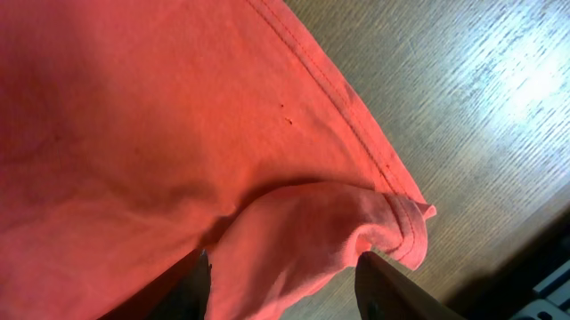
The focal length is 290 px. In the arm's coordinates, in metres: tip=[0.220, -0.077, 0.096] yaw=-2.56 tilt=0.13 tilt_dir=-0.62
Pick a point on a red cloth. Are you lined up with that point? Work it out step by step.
Red cloth: pixel (187, 121)
Going straight down, the gripper lands at: (290, 161)
Offset right in the picture ≈ -0.069 m
Offset up in the picture ≈ 0.026 m
Picture right, in the arm's axes = (cos(yaw), sin(yaw)) = (cos(-2.56), sin(-2.56)) = (-0.836, -0.549)
Picture up, in the arm's axes = (-sin(yaw), cos(yaw)) = (0.549, -0.836)
Move = offset right × picture right + offset up × picture up = -0.069 × (-0.836, -0.549) + 0.026 × (0.549, -0.836) = (0.072, 0.016) m
New position = tip + move = (0.220, -0.077) + (0.072, 0.016) = (0.292, -0.061) m
Length of the move = √(0.072² + 0.016²) = 0.074 m
Lined up (within 0.02 m)? 0.074 ≥ 0.02, so no
